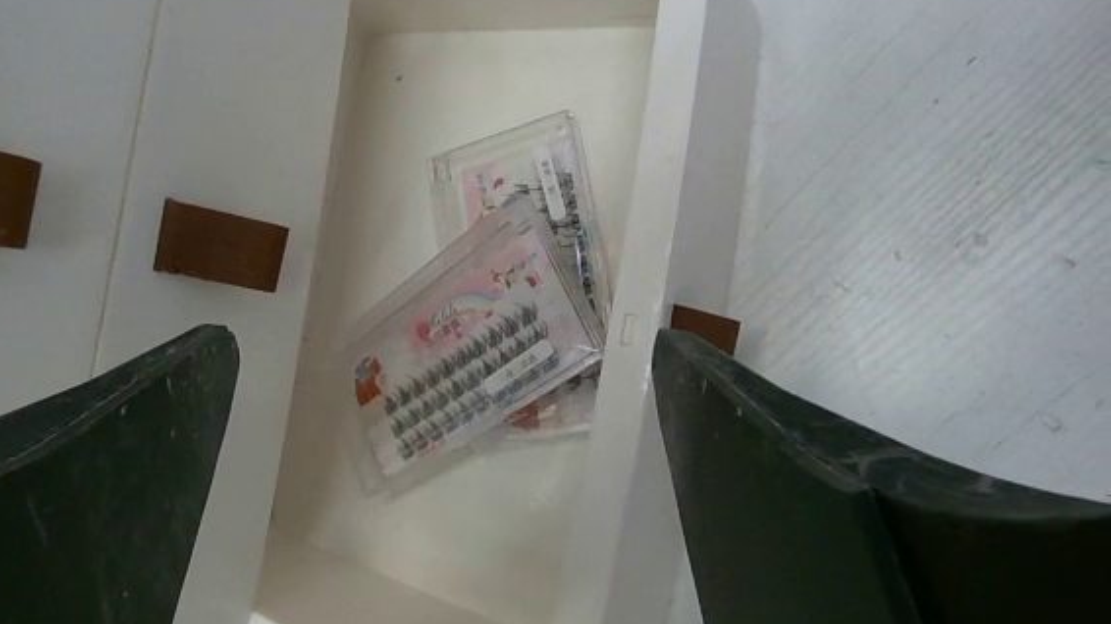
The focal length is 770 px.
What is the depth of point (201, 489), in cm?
13.4
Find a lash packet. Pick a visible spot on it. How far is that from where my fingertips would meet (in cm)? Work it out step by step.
Where the fingertips would meet: at (440, 347), depth ~ 14.9 cm
Lash packet: at (489, 326), depth ~ 30.8 cm
Forward = object depth - fingertip depth = 30.8 - 14.9 = 15.9 cm
Right of the fingertips ~ 1.4 cm
Down from the fingertips ~ 1.0 cm
Total distance = sqrt(forward**2 + right**2 + down**2) = sqrt(15.9**2 + 1.4**2 + 1.0**2) = 16.0 cm
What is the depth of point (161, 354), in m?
0.125
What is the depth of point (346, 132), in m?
0.352
